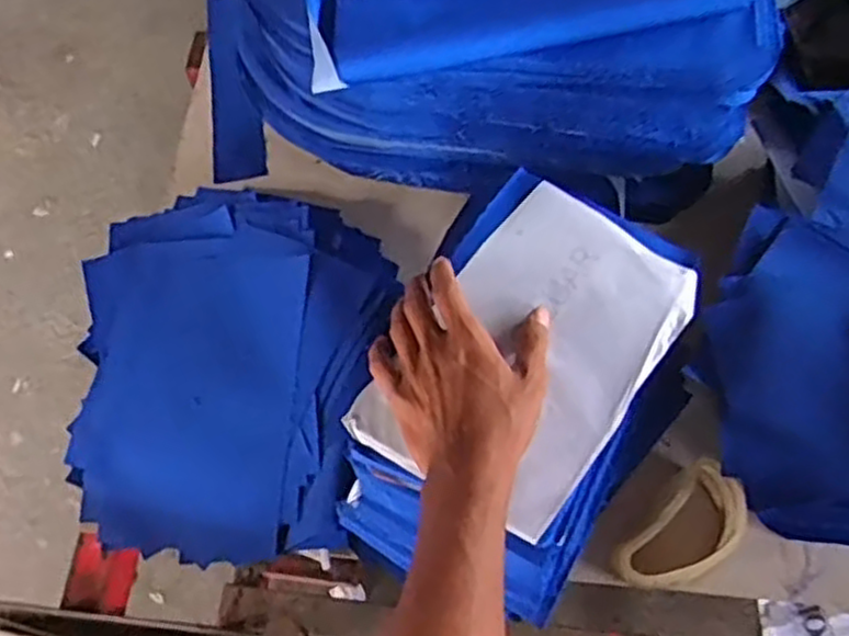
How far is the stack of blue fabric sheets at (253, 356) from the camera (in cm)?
69.1
